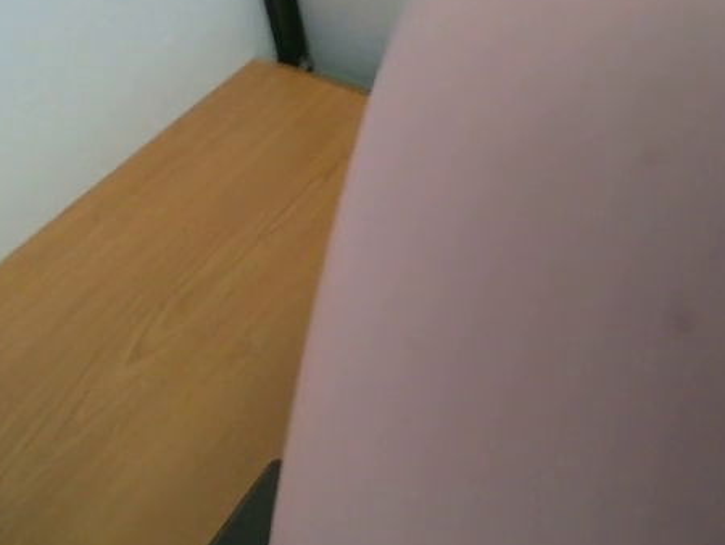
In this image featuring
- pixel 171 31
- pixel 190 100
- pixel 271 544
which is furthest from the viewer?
pixel 190 100

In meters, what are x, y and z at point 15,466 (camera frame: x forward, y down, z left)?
(0.427, 0.135, 0.241)

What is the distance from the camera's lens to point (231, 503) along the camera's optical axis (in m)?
0.394

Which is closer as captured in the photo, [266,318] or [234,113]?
[266,318]

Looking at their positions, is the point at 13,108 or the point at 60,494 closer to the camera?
the point at 60,494

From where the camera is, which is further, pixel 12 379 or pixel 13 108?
pixel 13 108

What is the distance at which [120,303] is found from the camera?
1.669 feet

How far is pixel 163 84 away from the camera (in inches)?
24.71

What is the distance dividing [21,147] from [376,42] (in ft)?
1.198

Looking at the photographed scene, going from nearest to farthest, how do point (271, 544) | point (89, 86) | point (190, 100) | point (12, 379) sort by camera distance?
point (271, 544), point (12, 379), point (89, 86), point (190, 100)

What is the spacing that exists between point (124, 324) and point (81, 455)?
0.356 feet

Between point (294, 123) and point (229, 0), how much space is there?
6.09 inches

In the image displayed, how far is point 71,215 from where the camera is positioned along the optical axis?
22.98 inches

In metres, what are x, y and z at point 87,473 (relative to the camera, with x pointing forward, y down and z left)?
(0.418, 0.136, 0.186)

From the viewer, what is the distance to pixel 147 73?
60.7 cm

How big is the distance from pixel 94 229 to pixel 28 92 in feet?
0.419

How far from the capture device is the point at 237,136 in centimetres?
62.5

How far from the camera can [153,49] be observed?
0.603 meters

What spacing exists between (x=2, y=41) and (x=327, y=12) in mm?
332

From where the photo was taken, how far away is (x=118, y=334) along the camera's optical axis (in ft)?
1.602

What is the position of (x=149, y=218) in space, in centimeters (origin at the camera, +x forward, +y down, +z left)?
(56.7, -4.9, 19.4)

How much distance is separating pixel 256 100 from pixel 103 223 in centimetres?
20.5

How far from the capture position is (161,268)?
1.731ft
